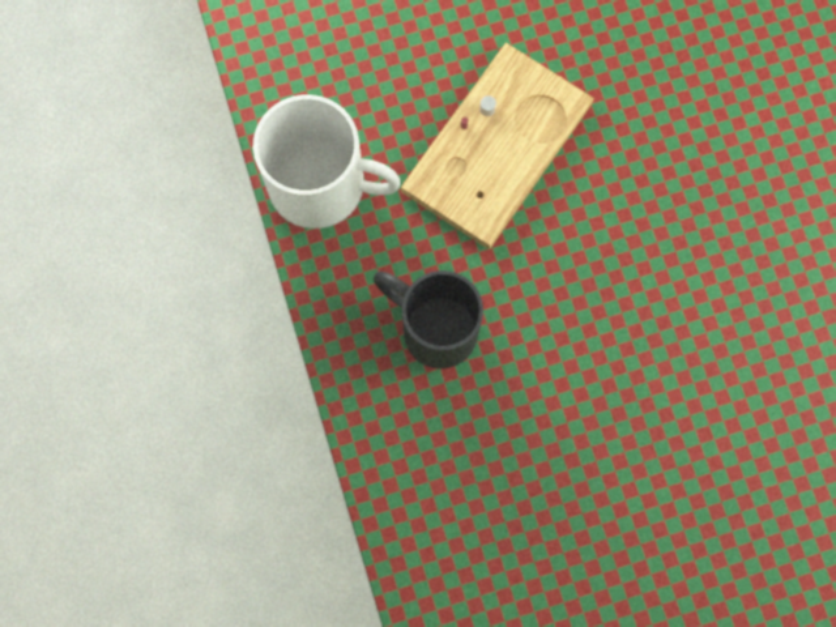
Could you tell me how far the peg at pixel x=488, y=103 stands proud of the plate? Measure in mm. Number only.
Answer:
15
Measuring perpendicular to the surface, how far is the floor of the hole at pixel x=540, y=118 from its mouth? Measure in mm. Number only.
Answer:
5
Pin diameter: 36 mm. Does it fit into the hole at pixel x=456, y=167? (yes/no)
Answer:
No
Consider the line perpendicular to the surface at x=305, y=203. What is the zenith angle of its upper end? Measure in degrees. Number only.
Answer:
90
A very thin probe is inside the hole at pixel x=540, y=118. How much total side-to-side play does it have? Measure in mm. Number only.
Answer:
48
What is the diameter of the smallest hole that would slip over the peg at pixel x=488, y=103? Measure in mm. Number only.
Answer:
14
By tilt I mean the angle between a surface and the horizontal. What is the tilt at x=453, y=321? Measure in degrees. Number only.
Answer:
0
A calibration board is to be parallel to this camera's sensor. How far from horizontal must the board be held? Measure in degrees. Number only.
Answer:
13
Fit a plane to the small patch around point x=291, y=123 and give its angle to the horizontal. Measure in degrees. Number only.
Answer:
90
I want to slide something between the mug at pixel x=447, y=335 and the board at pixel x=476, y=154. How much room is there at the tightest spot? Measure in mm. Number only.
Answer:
55
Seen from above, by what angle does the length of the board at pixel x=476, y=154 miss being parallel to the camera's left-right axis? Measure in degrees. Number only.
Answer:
55
